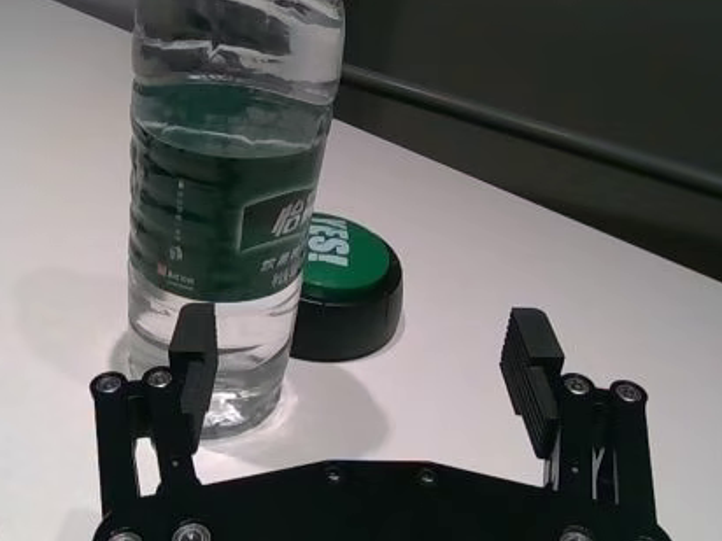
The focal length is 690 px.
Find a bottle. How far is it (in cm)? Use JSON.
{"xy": [239, 9], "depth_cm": 16.1}
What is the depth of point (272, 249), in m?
0.20
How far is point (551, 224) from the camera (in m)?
0.43
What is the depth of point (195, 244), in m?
0.19
